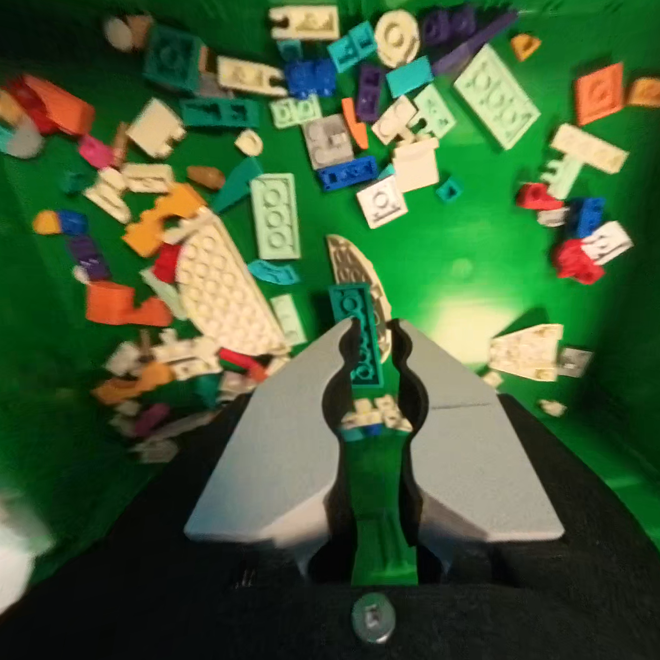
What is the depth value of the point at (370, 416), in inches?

7.8

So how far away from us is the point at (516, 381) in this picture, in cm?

19.9

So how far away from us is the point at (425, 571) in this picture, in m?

0.133

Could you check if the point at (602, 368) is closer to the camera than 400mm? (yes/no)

yes

